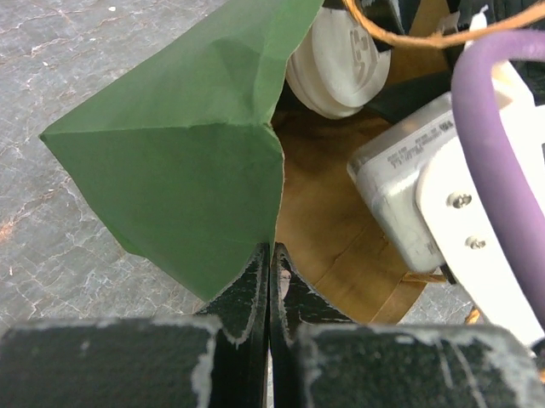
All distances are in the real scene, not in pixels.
The spot at pixel x=481, y=328 lies at a distance from the spot at pixel x=32, y=235 of about 37 centimeters.
The spot at pixel x=441, y=220 lies at roughly 10 centimeters from the camera.
Measured from the camera, the spot at pixel x=121, y=48 is 43 centimeters away.
